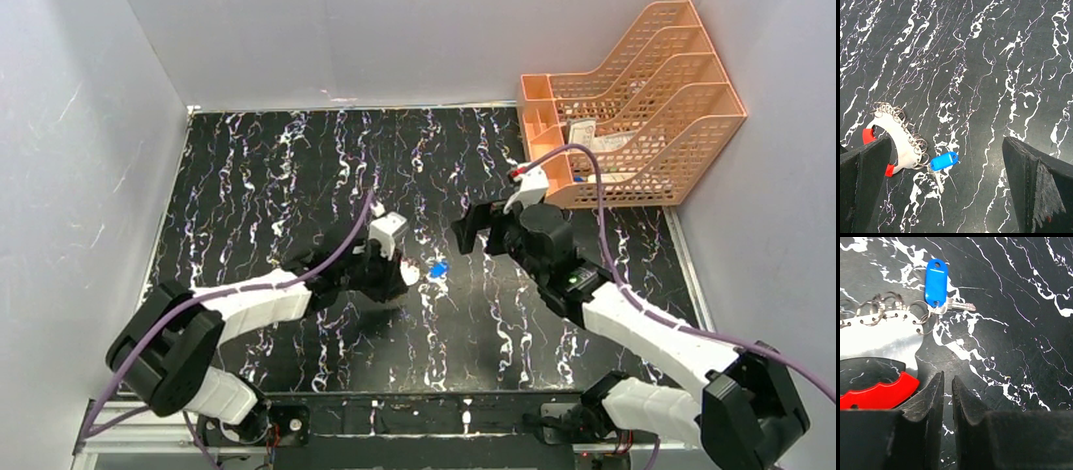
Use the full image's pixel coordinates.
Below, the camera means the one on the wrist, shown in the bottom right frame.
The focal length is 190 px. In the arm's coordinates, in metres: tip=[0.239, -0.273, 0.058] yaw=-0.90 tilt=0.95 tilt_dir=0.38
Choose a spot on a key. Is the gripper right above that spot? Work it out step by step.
Key: at (936, 281)
Where the gripper would land: (932, 374)
Offset right in the image ≈ 0.002 m
Offset up in the image ≈ 0.091 m
Image right, in the arm's axes = (cos(yaw), sin(yaw)) = (cos(-0.90), sin(-0.90)) = (0.622, -0.783)
Image up, in the arm's axes = (-sin(yaw), cos(yaw)) = (0.783, 0.622)
Move = offset right × image right + offset up × image up = 0.002 × (0.622, -0.783) + 0.091 × (0.783, 0.622) = (0.072, 0.055) m
Target = tip + move = (0.239, -0.273) + (0.072, 0.055) = (0.311, -0.218) m
Length of the move = √(0.072² + 0.055²) = 0.091 m
Lined up (within 0.02 m)? 0.091 ≥ 0.02, so no
